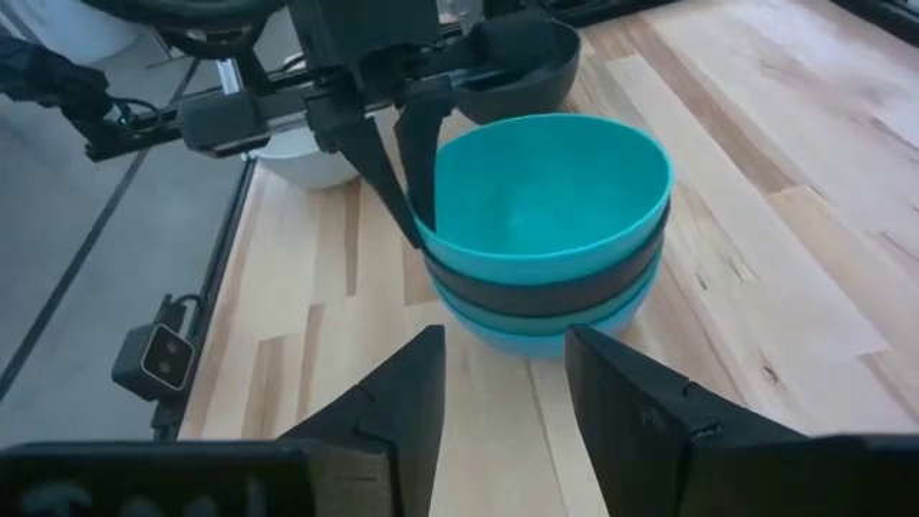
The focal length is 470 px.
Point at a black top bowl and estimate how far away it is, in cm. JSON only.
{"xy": [534, 98], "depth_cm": 44.8}
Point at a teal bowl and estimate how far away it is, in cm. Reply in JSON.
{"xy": [553, 185], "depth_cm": 33.5}
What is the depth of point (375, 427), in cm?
6.1
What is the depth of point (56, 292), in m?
1.894
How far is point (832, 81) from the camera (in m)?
0.457
